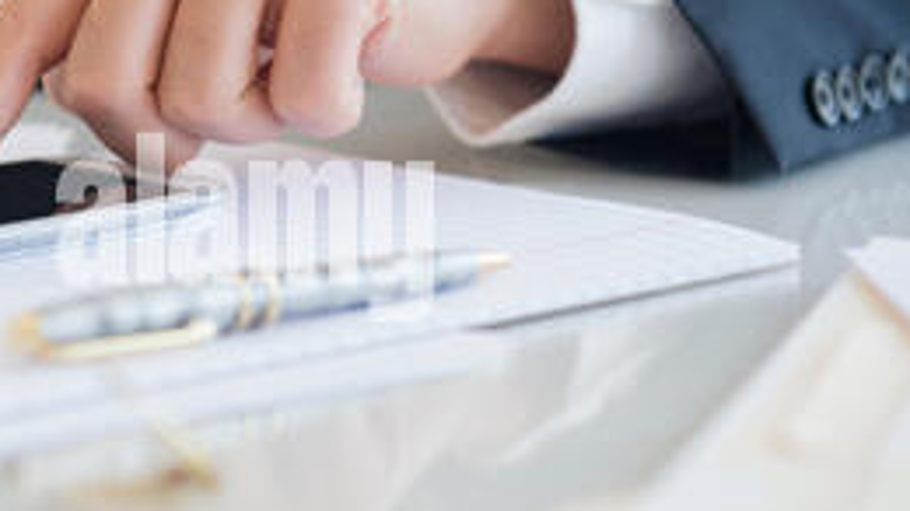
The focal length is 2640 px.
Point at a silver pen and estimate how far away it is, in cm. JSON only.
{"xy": [236, 302], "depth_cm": 58.2}
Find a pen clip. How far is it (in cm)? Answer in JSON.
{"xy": [110, 344], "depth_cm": 57.0}
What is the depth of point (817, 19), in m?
0.833
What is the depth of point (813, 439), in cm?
50.9
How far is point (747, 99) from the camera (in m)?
0.791
